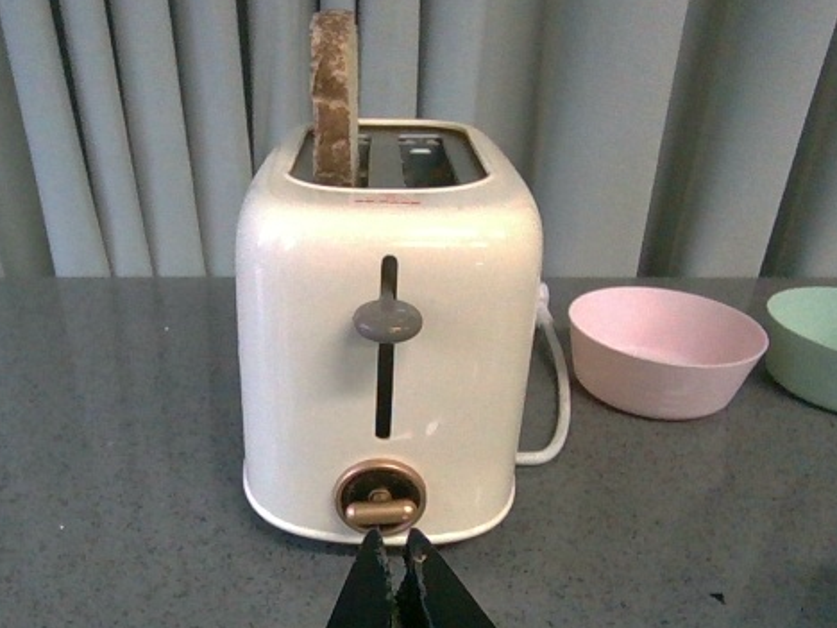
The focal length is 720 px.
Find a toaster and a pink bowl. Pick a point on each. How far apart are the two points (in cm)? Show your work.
Toaster: at (388, 288), depth ≈ 26.2 cm
Pink bowl: at (685, 374), depth ≈ 40.5 cm
Offset across the image ≈ 18.6 cm
Depth offset = 40.5 − 26.2 = 14.3 cm
Distance = √(offset across the image² + depth offset²) = √(18.6² + 14.3²) = 23.5 cm
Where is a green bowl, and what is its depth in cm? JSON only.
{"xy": [818, 360], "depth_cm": 42.9}
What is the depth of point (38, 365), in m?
0.51
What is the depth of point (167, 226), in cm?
62.7
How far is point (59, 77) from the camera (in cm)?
56.5
